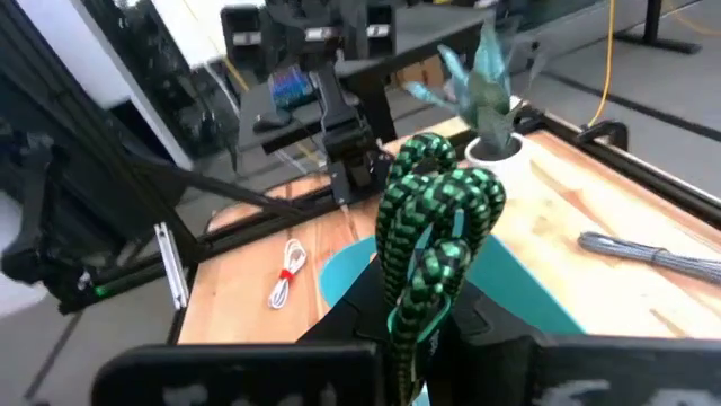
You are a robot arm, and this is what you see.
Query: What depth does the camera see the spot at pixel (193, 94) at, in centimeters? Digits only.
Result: 331.2
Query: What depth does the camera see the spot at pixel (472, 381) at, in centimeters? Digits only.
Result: 5.4
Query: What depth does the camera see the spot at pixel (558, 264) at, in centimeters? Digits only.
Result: 45.7
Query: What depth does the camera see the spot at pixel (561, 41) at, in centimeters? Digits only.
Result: 334.1
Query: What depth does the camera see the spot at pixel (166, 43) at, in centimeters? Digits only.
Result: 311.1
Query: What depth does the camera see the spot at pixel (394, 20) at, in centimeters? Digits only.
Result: 42.5
